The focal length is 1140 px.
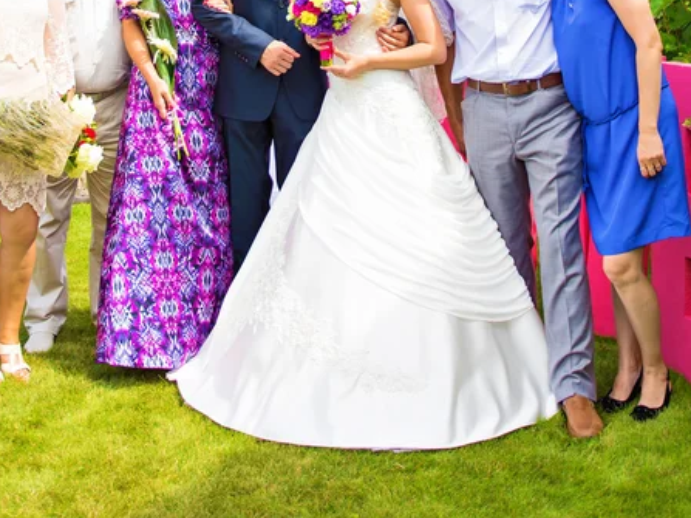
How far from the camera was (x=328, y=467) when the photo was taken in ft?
13.4

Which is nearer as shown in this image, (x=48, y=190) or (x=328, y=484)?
(x=328, y=484)

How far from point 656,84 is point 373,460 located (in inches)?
65.7

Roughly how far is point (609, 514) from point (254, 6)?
2603 millimetres

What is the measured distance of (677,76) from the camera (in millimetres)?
4639

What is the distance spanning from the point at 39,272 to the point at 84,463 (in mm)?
1812

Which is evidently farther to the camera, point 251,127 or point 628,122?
point 251,127

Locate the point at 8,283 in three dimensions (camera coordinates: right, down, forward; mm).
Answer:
(-1520, 111, 5107)

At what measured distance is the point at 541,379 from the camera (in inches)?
178

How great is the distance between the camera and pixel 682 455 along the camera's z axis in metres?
4.07

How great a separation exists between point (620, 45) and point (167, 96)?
2.00 m

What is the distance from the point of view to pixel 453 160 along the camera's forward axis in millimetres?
4612

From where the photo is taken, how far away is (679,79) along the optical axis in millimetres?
4627

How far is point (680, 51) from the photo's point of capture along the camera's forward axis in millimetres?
6030

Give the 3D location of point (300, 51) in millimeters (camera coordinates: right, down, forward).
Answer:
(-194, -898, 4942)

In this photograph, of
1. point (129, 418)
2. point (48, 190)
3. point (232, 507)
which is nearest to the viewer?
point (232, 507)

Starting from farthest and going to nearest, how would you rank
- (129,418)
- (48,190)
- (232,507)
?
(48,190) → (129,418) → (232,507)

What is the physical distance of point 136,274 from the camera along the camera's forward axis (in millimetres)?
5097

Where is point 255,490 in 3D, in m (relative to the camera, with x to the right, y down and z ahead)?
(-0.31, 0.80, 3.91)

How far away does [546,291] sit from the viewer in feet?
14.4

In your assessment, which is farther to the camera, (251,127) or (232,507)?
(251,127)

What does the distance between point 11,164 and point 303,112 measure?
4.21 feet

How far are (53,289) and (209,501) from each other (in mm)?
2290
